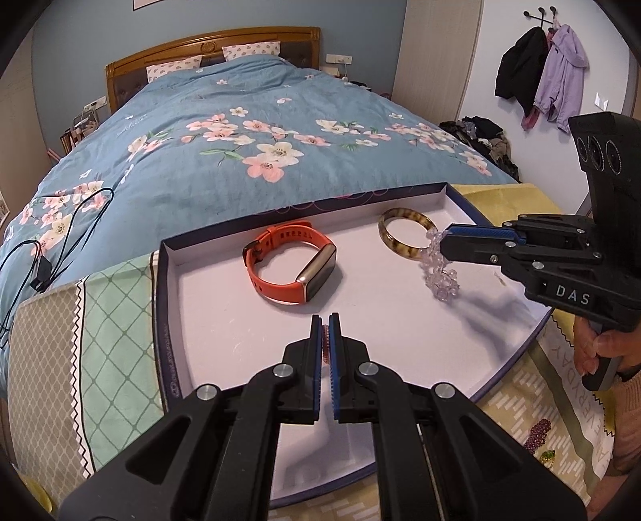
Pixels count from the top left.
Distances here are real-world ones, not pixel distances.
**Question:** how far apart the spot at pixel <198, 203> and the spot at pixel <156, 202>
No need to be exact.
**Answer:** 8 cm.

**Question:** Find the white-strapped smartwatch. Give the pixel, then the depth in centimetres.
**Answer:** Not in this picture.

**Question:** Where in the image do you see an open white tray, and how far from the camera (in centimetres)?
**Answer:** <192, 288>, 17 cm

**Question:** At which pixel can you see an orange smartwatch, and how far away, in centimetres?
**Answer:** <292, 264>, 20 cm

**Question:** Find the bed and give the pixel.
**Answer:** <240, 132>

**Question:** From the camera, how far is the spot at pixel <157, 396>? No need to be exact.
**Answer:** 12 cm.

